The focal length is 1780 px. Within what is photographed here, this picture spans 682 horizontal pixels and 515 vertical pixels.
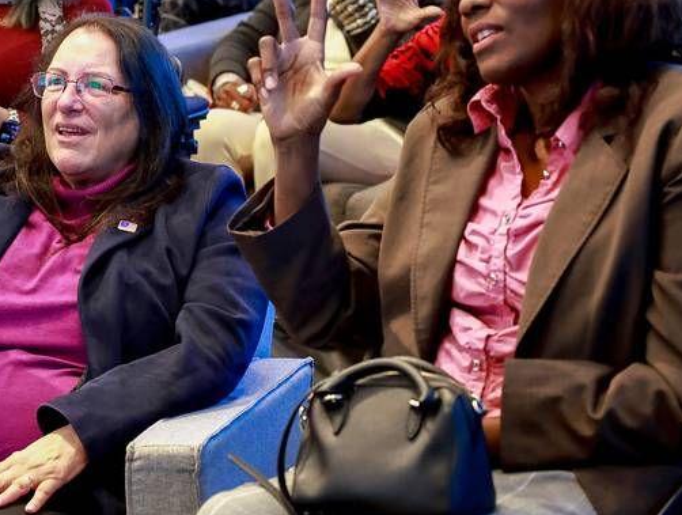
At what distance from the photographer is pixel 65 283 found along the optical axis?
103 inches

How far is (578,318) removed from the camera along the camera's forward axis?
207 cm

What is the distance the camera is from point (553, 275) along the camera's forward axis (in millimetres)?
2074

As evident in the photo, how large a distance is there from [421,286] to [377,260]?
0.46 ft

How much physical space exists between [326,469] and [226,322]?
0.61 m

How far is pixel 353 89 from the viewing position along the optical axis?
159 inches

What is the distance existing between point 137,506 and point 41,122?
0.74 meters

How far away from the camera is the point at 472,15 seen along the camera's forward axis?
7.14 ft

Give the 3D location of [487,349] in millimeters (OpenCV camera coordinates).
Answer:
(179, 113, 2180)

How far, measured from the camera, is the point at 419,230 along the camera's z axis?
2.26 meters

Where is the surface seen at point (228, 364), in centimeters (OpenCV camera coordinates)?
(-16, 15, 250)

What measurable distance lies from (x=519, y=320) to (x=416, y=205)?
0.75 ft

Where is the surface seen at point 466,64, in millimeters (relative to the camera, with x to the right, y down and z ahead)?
(162, -249, 2295)

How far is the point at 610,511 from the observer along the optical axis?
1.97 meters

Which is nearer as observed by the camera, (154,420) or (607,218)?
(607,218)

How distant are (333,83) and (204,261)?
499 mm

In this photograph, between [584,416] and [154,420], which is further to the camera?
[154,420]

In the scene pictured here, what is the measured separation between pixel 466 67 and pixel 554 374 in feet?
1.54

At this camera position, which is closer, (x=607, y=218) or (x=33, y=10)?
(x=607, y=218)

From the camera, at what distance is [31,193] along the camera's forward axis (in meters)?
2.71

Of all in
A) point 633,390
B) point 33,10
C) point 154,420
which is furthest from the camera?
point 33,10

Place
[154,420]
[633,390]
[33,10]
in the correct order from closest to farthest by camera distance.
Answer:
[633,390] < [154,420] < [33,10]

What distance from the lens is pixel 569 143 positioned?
7.11ft
